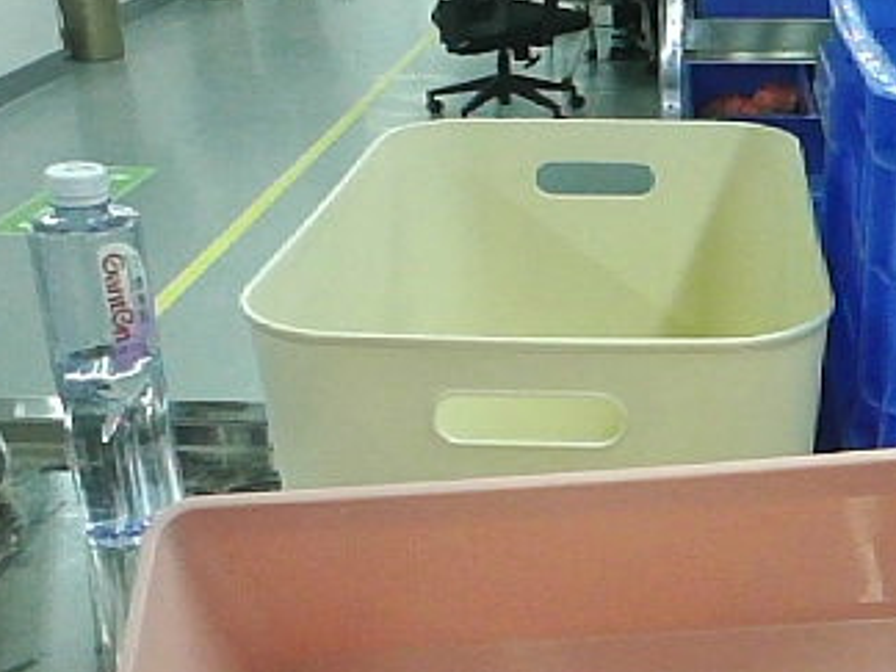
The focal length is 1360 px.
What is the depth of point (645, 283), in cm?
90.0
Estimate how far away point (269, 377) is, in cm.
56.5
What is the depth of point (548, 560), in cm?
43.2
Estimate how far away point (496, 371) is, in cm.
54.5
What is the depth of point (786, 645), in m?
0.475
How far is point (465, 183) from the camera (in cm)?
87.5
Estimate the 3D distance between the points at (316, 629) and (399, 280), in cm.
43.7
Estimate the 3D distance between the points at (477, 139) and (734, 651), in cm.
49.4
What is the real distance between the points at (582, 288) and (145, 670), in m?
0.561
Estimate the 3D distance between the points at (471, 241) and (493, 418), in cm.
12.5
